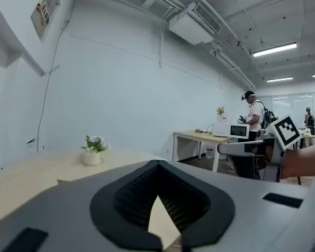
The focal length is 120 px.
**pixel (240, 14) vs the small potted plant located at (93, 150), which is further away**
pixel (240, 14)

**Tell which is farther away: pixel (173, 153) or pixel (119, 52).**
pixel (173, 153)

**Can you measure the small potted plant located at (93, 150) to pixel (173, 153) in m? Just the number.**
2.13

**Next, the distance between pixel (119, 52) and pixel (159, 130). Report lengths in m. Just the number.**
1.59

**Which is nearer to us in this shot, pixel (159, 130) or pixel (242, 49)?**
pixel (159, 130)

